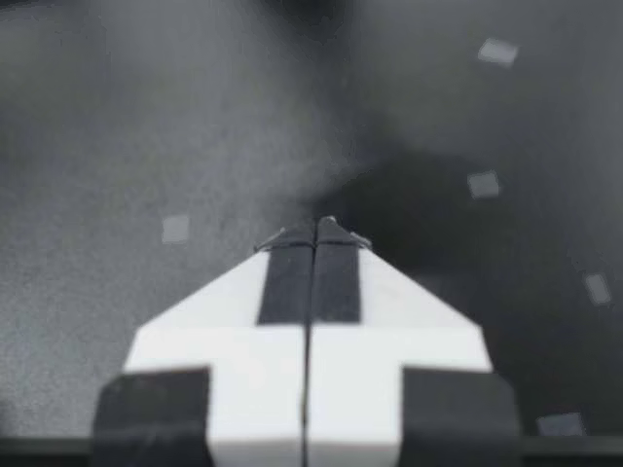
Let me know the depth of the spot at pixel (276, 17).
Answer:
About 57.6 centimetres
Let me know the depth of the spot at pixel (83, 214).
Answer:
About 46.5 centimetres
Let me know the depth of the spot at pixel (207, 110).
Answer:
About 51.3 centimetres
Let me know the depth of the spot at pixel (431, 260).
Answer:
About 40.4 centimetres
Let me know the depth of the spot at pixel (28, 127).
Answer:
About 52.9 centimetres
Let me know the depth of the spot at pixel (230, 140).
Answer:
About 49.0 centimetres
